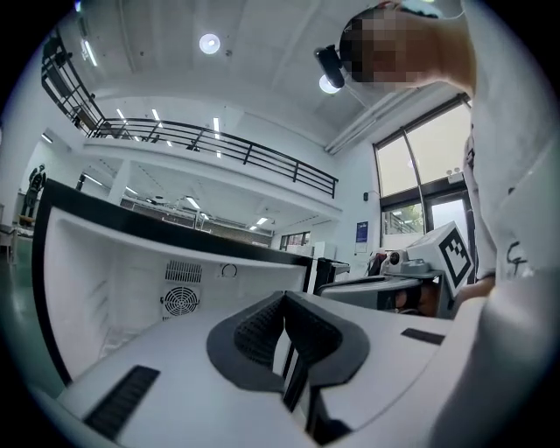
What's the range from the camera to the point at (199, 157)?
2.05m
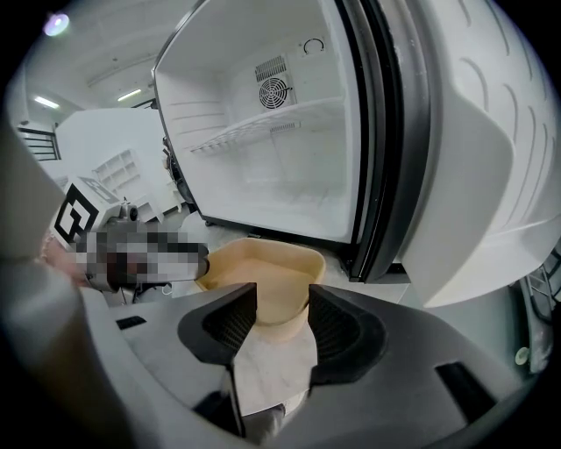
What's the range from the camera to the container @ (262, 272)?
0.20m
